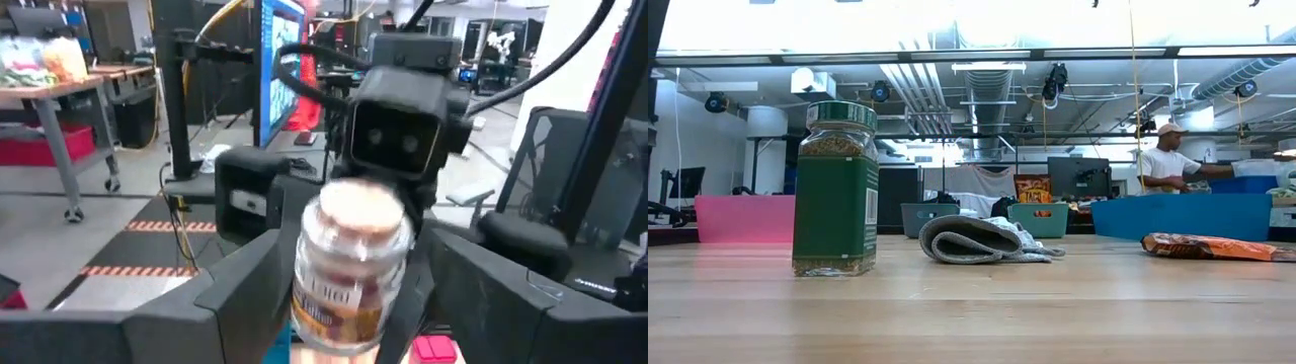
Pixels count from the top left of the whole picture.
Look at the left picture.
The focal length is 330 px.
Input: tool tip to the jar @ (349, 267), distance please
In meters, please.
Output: 0.015 m
